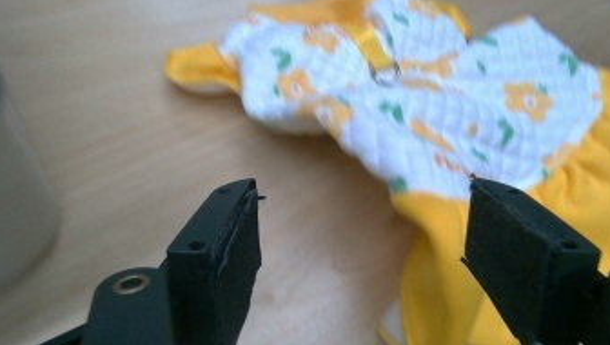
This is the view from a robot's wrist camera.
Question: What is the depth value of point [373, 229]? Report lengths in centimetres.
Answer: It's 20.1 centimetres away.

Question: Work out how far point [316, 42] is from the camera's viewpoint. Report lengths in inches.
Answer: 9.7 inches, roughly.

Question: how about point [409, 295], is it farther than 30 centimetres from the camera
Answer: no

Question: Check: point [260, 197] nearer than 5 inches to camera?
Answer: no

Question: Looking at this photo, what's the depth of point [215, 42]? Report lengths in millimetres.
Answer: Estimated at 288 millimetres.

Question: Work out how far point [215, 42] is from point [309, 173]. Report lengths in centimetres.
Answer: Looks like 13.3 centimetres.

